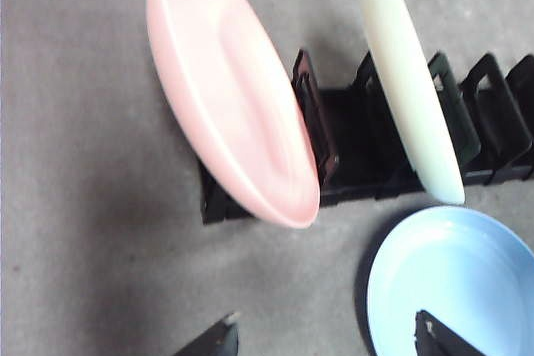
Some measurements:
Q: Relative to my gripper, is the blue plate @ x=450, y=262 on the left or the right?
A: Confirmed: right.
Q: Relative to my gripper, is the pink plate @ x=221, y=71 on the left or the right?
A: Confirmed: left.
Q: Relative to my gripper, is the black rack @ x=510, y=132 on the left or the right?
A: Confirmed: right.
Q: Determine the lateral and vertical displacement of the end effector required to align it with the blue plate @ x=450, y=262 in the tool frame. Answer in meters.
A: Go 0.116 m right and 0.121 m down.
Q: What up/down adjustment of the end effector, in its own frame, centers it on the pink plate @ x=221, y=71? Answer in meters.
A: Move 0.055 m up.
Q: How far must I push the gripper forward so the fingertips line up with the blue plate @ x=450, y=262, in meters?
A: About 0.285 m.
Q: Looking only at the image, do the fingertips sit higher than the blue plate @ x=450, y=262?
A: No.
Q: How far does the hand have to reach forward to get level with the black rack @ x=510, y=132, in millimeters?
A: It's 351 mm.
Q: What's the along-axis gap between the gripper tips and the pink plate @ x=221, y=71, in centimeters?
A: Something like 23.6 cm.
